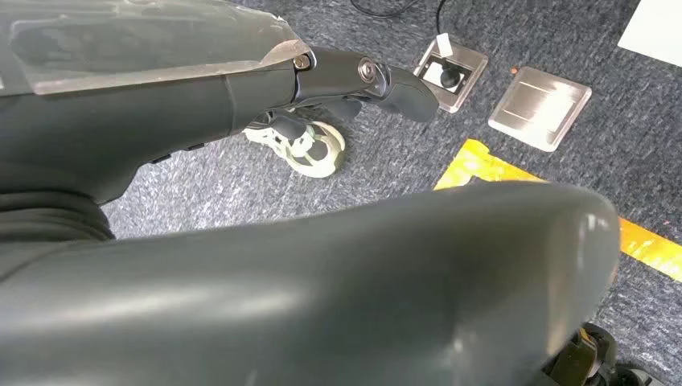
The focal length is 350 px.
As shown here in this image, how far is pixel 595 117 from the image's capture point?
0.559 m

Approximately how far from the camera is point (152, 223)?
0.929 meters

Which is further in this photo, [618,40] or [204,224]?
[204,224]

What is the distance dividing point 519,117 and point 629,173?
0.604 feet

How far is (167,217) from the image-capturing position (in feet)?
2.982

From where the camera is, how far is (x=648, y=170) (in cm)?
52.4

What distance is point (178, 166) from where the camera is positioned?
912 mm

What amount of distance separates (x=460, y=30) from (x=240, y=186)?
1.886 feet

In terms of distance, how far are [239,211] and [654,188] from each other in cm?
77.4

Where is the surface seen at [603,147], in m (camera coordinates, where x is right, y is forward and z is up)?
(0.419, 0.551, 0.077)

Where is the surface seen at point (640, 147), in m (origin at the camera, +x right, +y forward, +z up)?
(0.462, 0.531, 0.074)

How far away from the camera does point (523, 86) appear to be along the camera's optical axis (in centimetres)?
60.4

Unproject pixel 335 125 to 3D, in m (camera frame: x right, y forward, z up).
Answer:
(-0.011, 0.743, 0.149)

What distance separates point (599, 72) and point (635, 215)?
0.237 meters

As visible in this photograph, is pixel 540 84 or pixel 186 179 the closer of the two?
pixel 540 84

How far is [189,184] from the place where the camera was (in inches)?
35.06

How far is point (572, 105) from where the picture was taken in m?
0.570

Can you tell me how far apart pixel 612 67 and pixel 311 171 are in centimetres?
55.2

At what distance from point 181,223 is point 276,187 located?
29.5cm

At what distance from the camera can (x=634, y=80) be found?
54.3 cm

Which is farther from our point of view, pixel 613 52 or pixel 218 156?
pixel 218 156
